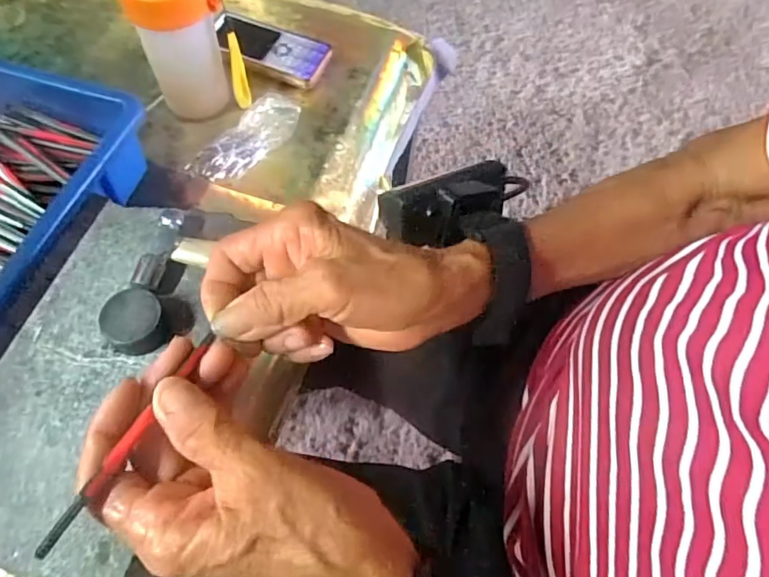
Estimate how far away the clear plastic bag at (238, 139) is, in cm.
49.2
